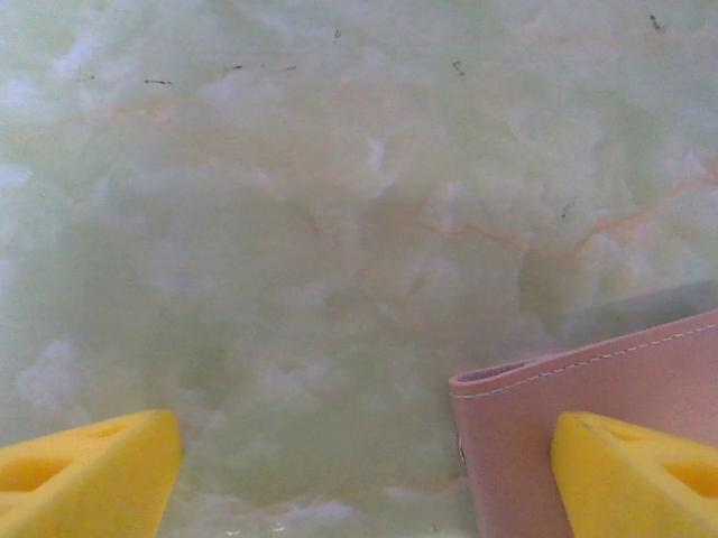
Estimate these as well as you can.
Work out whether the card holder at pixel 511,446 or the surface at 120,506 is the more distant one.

The card holder at pixel 511,446 is the farther one.

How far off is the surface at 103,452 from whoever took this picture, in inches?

Looks like 2.8in.

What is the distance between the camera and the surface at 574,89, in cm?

Approximately 10.6cm.

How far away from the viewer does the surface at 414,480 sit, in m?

It's about 0.101m away.

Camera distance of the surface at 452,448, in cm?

Roughly 10.2cm.

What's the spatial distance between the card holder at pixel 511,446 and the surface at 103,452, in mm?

Roughly 80mm in a straight line.

